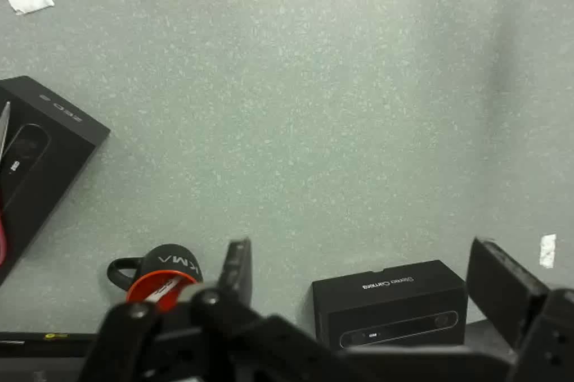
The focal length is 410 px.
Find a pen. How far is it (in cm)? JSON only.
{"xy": [164, 287], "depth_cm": 49.9}
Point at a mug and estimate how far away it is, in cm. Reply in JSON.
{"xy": [168, 260], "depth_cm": 48.1}
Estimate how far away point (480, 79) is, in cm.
53.8
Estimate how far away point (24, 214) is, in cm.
41.8
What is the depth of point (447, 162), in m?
0.573
